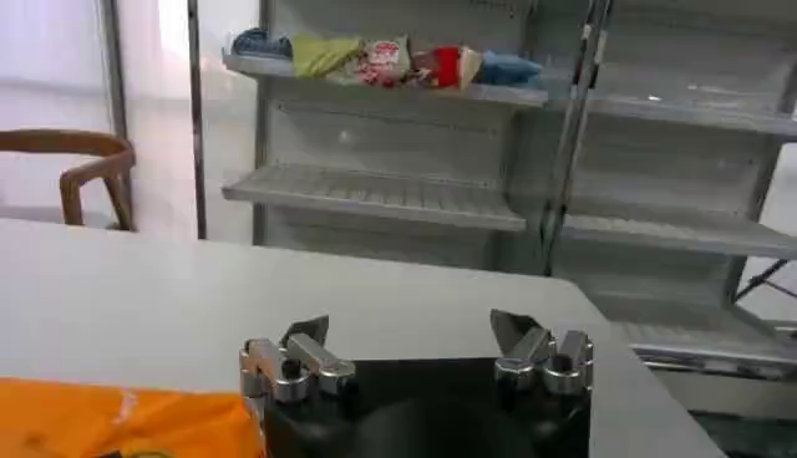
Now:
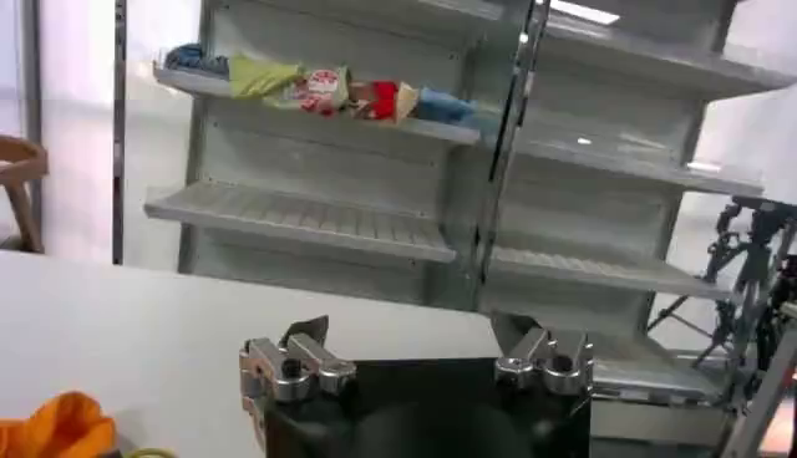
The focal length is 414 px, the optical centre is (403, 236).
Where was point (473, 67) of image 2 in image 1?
[537, 25]
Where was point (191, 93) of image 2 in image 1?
[256, 78]
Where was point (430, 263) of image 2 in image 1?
[496, 232]
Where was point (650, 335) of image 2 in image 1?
[740, 304]
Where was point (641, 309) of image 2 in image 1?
[730, 275]
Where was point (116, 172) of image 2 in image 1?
[196, 161]
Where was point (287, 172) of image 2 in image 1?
[349, 149]
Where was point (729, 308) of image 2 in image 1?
out of view
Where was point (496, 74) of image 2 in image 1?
[561, 30]
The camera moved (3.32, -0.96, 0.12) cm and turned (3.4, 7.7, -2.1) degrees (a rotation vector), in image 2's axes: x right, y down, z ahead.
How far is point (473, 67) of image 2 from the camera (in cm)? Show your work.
In image 1: (537, 25)
Lens distortion: small
Corrected for the turn = (537, 25) rotated by (-3.4, -7.7, 2.1) degrees = (482, 65)
Shift in x = 482 − 473 = 9 px, too small to triangulate
Estimated depth ≈ 139.3 cm
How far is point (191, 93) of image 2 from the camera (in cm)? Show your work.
In image 1: (256, 78)
Lens distortion: small
Corrected for the turn = (256, 78) rotated by (-3.4, -7.7, 2.1) degrees = (200, 91)
Shift in x = 200 − 191 = 9 px, too small to triangulate
Estimated depth ≈ 135.2 cm
